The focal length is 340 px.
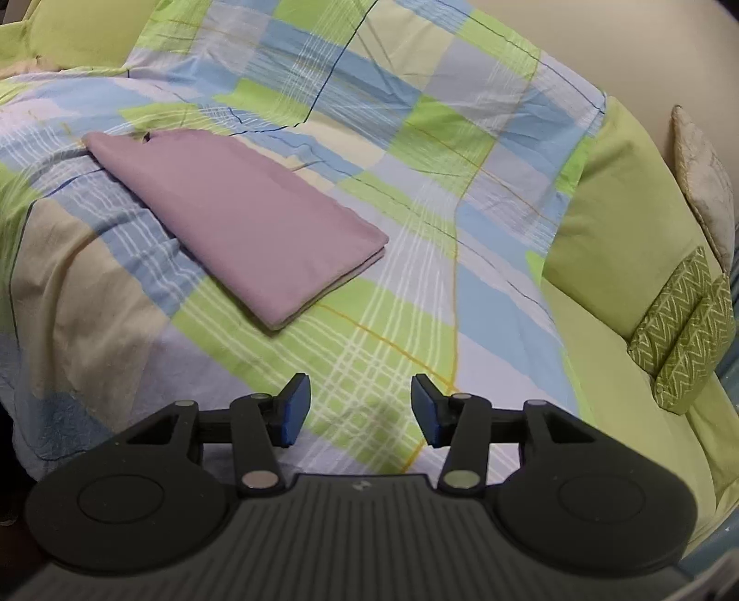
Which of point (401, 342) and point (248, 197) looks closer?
point (401, 342)

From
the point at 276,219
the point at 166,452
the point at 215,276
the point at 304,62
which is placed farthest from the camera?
the point at 304,62

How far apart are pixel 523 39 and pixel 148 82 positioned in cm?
73.3

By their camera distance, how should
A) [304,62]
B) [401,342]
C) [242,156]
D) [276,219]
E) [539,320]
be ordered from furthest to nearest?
1. [304,62]
2. [539,320]
3. [242,156]
4. [276,219]
5. [401,342]

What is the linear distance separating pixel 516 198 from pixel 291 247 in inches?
21.02

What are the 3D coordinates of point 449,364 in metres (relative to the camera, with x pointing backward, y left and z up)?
(-0.238, -0.062, -0.044)

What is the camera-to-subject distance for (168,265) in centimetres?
18.5

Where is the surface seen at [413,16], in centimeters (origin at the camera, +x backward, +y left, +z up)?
(-48.7, -9.7, 54.7)

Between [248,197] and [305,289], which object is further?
[248,197]

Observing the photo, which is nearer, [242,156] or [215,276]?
[215,276]

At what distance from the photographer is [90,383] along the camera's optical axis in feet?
0.564

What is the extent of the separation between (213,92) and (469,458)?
0.723 m

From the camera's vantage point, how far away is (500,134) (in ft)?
1.879

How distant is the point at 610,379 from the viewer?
0.507 meters

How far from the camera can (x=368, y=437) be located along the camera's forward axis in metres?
0.190

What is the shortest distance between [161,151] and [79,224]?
139mm

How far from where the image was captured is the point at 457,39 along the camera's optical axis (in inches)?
19.66

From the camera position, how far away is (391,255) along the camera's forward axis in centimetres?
33.0

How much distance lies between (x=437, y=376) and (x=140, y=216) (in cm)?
22.8

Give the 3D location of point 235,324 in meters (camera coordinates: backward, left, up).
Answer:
(-0.188, 0.073, -0.012)

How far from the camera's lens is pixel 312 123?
609mm

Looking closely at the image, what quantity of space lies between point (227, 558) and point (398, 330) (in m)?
0.211

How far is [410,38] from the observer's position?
50.6 centimetres
